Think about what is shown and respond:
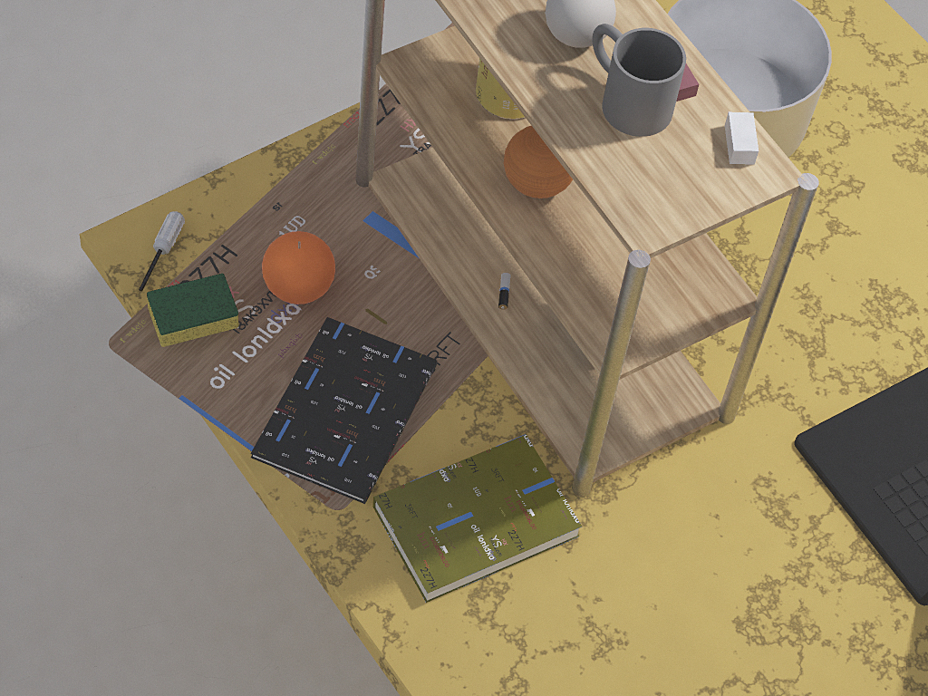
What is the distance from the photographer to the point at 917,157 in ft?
8.098

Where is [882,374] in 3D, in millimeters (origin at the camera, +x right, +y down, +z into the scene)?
(465, 30, 2289)

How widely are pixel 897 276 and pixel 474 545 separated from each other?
621 mm

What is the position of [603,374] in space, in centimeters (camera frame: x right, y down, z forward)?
(13.4, 2.6, 198.3)

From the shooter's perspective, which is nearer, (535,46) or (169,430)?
(535,46)

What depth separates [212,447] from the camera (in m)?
2.884

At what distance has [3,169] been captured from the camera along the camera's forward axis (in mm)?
3124

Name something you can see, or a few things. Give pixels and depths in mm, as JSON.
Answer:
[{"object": "mug", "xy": [640, 78], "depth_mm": 1942}, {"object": "block", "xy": [741, 138], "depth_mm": 1896}]

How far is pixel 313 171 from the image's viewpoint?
238.3cm

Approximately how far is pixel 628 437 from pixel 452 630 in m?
0.297

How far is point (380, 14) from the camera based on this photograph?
2.140m

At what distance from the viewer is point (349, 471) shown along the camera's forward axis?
2155 millimetres

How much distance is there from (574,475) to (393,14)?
1.380m

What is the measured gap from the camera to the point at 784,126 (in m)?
2.374

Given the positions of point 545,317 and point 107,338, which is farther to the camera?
point 107,338

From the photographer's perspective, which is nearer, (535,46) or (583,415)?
(535,46)

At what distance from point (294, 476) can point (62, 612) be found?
0.703m

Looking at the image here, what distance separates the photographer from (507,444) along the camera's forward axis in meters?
2.175
